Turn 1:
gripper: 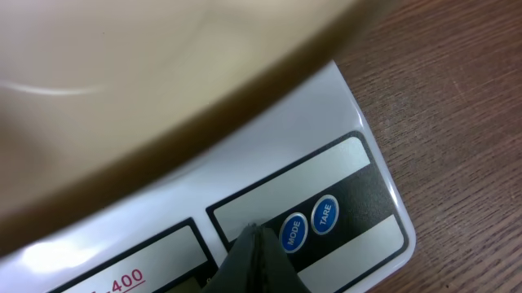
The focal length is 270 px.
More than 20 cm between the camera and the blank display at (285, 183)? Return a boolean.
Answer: false
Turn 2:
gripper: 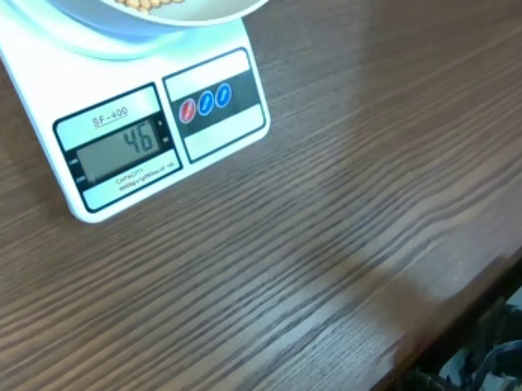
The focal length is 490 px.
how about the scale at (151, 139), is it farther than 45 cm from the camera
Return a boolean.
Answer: false
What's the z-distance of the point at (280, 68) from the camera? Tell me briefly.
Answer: Its depth is about 37.0 cm.
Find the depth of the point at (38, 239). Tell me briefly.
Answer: Approximately 25.9 cm.
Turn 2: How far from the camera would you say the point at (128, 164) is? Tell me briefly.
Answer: Close to 27.6 cm.
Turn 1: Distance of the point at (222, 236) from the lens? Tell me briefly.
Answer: Depth: 9.5 cm.
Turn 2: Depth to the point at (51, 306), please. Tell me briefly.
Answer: Depth: 26.3 cm.
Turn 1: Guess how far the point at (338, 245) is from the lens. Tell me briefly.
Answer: Close to 10.4 cm.
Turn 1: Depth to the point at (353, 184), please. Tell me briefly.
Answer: Around 10.6 cm.
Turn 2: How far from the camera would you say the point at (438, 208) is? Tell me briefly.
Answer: About 48.3 cm.
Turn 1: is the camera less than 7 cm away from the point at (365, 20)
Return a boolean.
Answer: false
